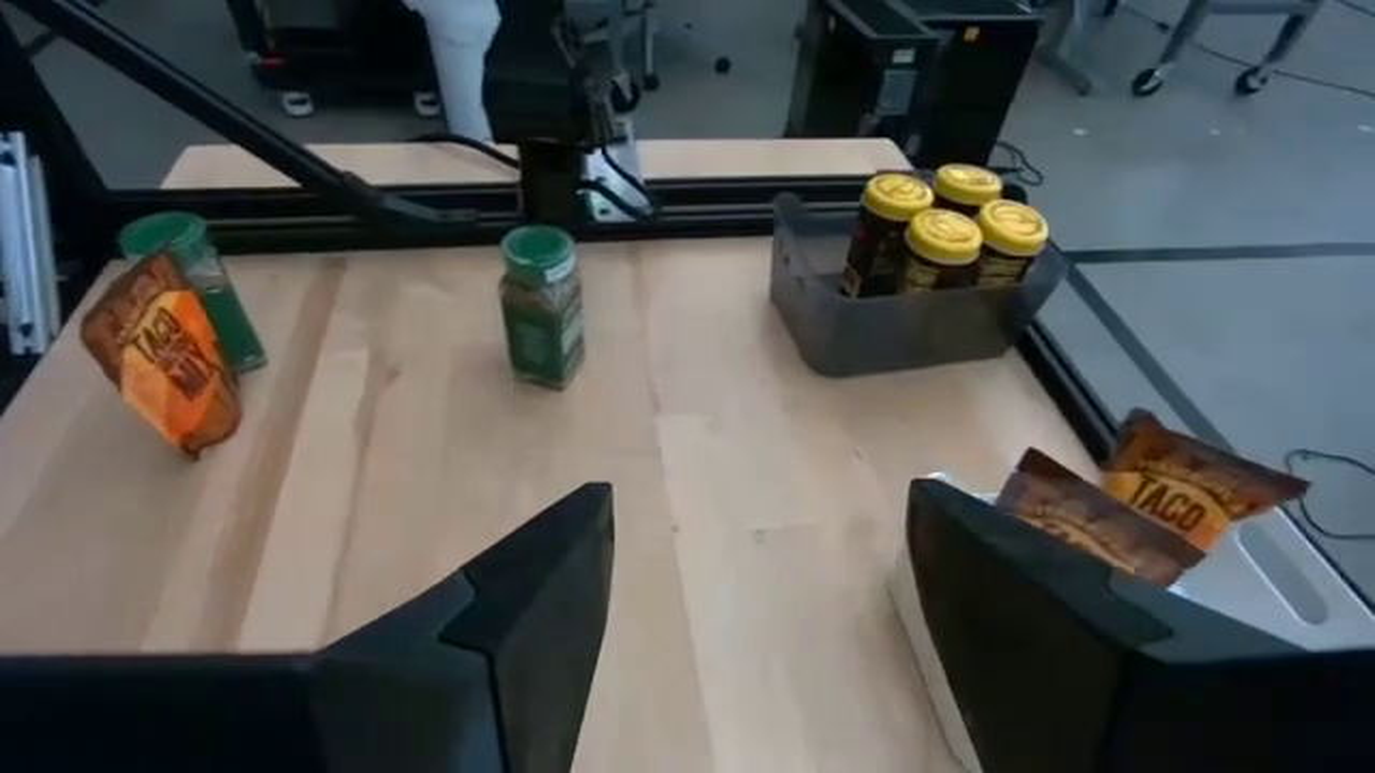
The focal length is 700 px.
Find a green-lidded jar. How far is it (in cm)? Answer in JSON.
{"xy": [542, 286], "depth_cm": 43.2}
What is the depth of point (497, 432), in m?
0.465
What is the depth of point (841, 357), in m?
0.503
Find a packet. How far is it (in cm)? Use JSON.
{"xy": [151, 340], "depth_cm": 39.2}
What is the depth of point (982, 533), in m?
0.085
